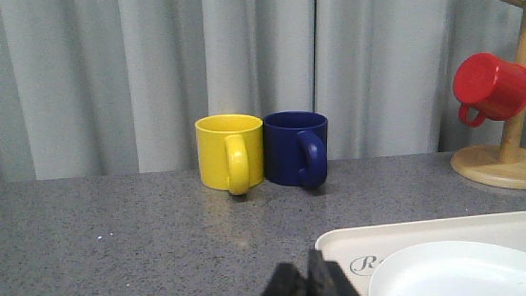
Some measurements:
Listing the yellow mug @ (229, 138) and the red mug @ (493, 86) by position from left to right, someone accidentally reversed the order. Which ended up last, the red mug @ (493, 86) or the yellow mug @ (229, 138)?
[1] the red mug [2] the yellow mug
2
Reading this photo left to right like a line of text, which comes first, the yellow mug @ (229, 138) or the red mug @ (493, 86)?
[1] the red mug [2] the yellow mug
2
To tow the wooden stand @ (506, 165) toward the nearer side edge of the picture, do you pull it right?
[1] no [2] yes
2
